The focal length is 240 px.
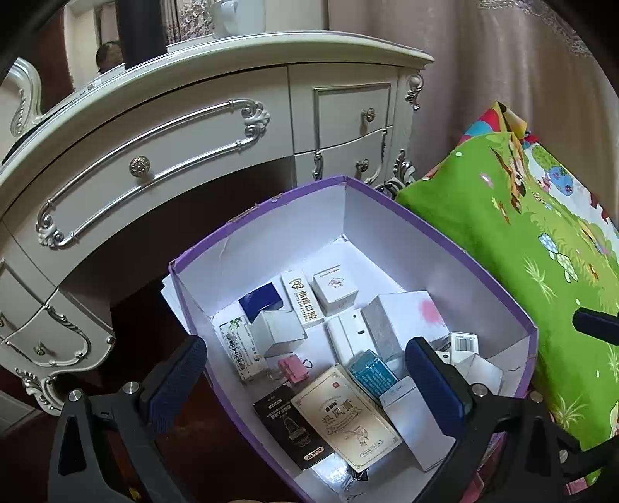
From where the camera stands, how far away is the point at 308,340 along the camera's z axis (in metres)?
0.27

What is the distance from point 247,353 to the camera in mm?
246

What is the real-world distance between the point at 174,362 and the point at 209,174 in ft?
0.97

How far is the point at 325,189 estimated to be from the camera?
291 mm

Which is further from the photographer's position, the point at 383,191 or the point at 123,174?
the point at 383,191

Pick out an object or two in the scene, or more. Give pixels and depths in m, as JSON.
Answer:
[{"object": "pink binder clip", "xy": [294, 368], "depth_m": 0.244}, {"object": "teal pack", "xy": [371, 372], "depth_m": 0.197}, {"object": "black carton", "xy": [290, 430], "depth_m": 0.181}, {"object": "purple cardboard box", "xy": [445, 240], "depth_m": 0.214}, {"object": "beige carton", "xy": [348, 418], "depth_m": 0.171}, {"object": "white dresser", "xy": [155, 155], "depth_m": 0.236}]

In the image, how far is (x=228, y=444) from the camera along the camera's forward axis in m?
0.60

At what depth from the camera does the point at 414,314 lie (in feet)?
0.78

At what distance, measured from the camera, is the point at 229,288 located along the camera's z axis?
28.9 cm

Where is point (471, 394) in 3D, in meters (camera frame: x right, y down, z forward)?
(0.058, 0.045, 0.059)

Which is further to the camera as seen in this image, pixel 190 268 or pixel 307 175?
pixel 307 175

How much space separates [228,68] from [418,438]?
42.3 centimetres

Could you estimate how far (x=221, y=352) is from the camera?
0.24 m

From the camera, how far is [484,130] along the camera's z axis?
256mm

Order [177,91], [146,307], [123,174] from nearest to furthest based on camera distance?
[177,91] → [123,174] → [146,307]

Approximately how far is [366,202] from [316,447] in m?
0.28

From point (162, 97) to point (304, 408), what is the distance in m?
0.36

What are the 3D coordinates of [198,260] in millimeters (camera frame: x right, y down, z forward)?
(-112, -7, 233)
